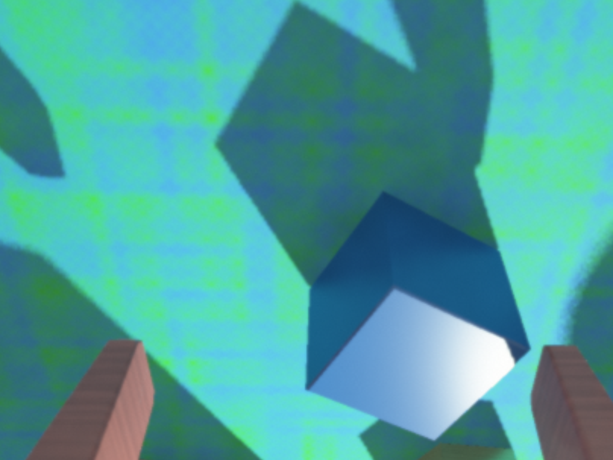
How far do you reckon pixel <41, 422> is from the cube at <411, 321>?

10.3 cm.

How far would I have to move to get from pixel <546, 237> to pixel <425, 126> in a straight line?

3.5 cm.

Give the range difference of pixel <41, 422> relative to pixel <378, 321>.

5.8 cm.

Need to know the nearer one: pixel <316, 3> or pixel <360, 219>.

Pixel <316, 3>.

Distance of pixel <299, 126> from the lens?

12.0 cm.

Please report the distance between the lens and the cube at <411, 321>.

10.8 cm.

